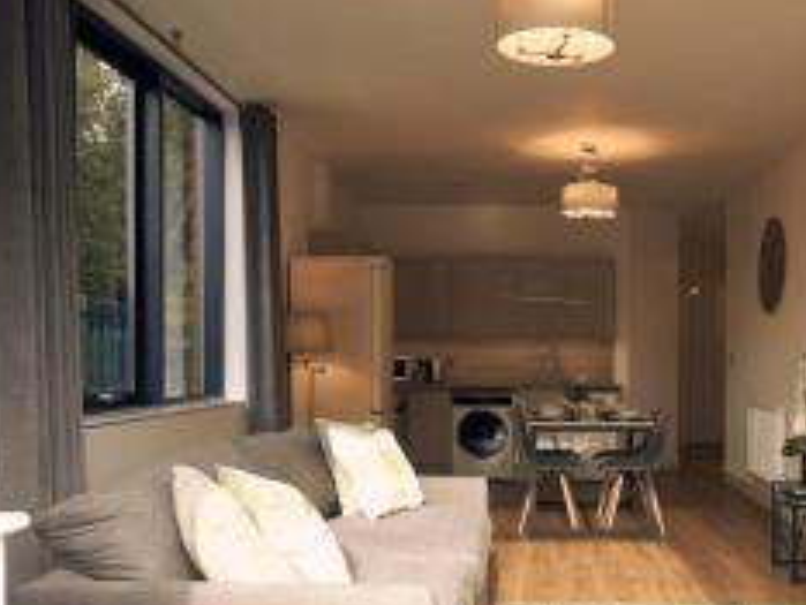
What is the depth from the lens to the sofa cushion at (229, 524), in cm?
258.2
